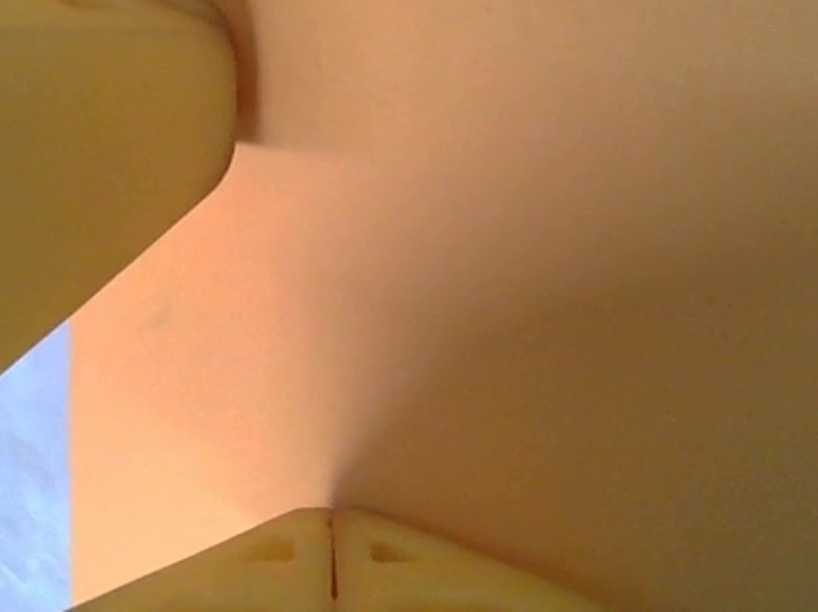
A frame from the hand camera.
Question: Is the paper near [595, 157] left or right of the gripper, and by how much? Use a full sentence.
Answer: Measured sideways from the fingers, the position of the paper near [595, 157] is 2.0 cm right.

